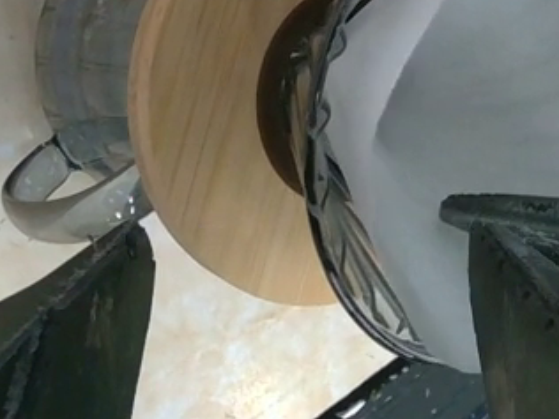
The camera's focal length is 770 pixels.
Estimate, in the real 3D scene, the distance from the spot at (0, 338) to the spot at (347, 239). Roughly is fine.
80 mm
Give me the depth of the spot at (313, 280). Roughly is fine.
218 mm
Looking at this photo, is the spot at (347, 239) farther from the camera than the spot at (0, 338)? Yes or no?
Yes
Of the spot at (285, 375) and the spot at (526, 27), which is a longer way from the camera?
The spot at (285, 375)
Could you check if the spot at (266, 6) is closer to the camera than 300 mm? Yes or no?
Yes
